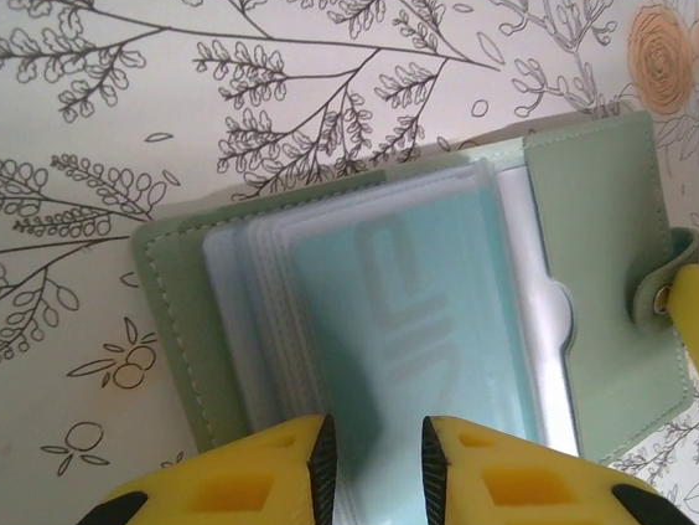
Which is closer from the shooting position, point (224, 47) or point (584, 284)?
point (224, 47)

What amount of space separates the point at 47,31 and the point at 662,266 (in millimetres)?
170

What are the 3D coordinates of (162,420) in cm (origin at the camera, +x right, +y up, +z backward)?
(-3.7, -3.1, -9.7)

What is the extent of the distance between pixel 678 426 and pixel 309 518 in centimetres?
17.1

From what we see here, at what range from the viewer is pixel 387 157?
0.118 meters

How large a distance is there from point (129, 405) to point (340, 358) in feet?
0.139

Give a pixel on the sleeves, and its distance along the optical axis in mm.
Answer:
(232, 323), 100 mm

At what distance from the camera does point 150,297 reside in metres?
0.095

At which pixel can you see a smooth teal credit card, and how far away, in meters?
[403, 335], 0.111 meters

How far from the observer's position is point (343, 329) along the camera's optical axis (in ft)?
0.344

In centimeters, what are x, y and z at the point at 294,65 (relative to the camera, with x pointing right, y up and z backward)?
(-1.2, 4.3, -10.6)

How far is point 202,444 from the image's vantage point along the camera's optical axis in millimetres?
100

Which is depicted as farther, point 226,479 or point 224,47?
point 224,47

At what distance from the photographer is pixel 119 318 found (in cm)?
9.3

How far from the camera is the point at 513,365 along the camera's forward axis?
0.421ft

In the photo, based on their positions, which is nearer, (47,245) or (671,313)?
(47,245)

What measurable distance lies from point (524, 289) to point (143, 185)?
0.322 feet

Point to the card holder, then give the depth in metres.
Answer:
(595, 248), 0.143 metres

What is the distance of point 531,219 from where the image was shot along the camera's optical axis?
0.433 feet

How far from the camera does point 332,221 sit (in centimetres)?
10.3
